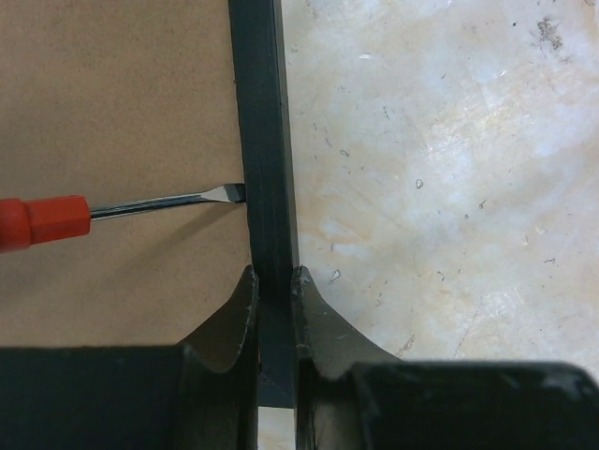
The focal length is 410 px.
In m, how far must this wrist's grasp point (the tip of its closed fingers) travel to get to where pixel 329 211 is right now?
0.031

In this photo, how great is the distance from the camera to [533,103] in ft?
0.445

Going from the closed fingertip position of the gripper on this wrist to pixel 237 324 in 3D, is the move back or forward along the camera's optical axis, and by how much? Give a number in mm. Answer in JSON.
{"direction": "back", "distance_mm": 58}

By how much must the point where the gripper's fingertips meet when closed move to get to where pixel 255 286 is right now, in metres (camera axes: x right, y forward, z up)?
(-0.006, -0.028, 0.001)

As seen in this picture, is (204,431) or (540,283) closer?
(204,431)

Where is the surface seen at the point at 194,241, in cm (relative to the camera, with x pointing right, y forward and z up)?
(-4.2, 16.0, -0.7)

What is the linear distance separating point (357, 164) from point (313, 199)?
0.021 m

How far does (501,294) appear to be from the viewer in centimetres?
15.0

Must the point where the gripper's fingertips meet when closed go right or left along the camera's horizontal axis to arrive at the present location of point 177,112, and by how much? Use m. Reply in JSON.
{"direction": "left", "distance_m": 0.038}

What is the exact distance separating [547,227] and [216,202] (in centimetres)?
11.8

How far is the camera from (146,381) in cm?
3.3

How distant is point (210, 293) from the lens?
0.164m

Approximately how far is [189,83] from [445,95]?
0.297 ft

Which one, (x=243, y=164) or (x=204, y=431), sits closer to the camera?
(x=204, y=431)

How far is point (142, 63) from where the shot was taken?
0.147 meters

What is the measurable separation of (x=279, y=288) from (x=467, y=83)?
0.096 meters

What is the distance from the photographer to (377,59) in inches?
5.54

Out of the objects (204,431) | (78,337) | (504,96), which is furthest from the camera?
(78,337)

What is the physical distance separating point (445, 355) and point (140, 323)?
0.126 metres

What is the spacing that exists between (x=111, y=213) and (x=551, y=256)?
0.162 metres

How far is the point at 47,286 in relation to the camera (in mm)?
174

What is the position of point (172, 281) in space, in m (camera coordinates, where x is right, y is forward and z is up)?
(-0.053, 0.165, -0.024)

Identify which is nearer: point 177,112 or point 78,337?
point 177,112

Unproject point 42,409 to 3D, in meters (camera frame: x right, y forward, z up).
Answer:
(-0.020, 0.031, -0.015)

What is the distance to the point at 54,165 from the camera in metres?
0.161

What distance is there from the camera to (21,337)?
182mm

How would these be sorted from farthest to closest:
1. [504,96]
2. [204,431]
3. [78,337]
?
[78,337] > [504,96] > [204,431]
